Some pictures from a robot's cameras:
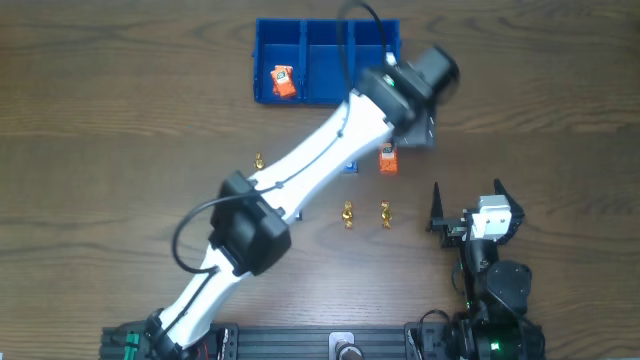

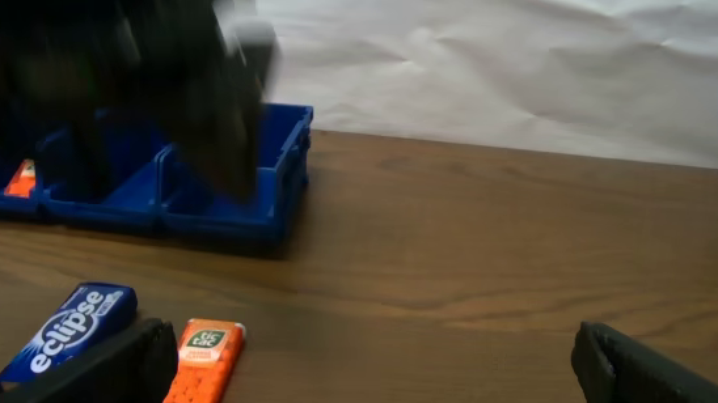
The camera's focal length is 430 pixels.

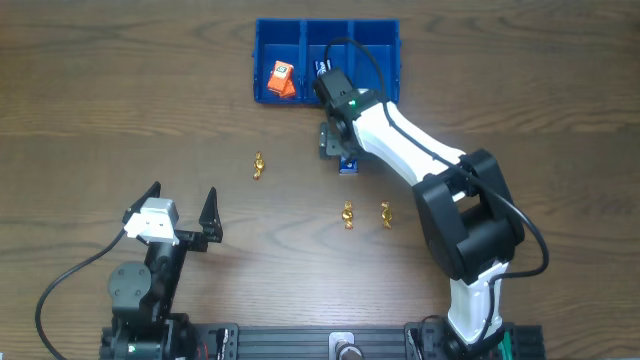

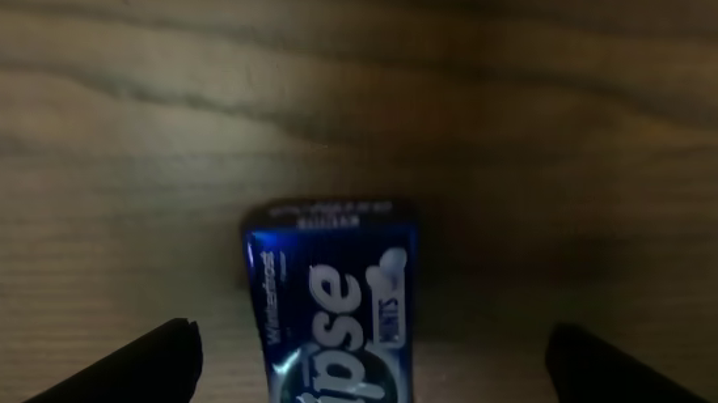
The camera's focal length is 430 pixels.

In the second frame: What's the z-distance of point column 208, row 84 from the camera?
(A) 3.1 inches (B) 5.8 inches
B
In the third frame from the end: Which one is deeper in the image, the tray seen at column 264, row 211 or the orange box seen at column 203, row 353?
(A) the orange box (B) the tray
B
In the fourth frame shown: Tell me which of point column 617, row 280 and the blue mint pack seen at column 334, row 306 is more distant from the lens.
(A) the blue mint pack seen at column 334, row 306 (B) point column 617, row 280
B
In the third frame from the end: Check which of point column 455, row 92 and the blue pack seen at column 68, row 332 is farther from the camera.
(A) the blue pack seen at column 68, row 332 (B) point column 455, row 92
B
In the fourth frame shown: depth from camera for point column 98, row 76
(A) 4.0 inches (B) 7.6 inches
A
